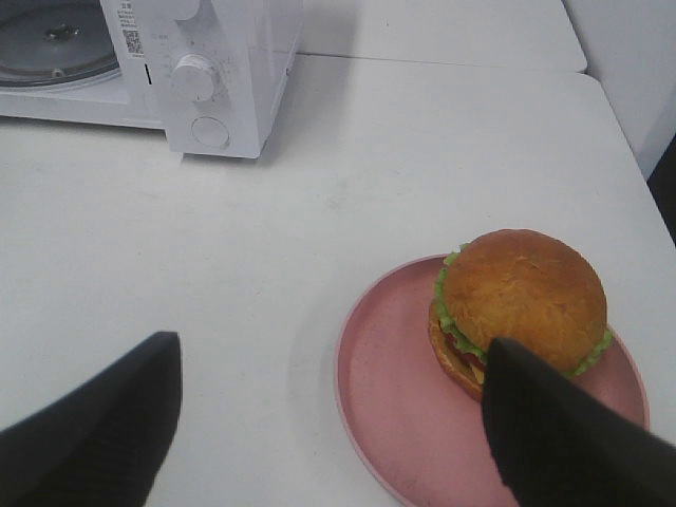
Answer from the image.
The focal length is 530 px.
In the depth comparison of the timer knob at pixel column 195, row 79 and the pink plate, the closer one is the pink plate.
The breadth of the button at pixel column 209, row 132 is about 35 millimeters.
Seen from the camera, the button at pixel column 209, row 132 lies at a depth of 516 millimeters.
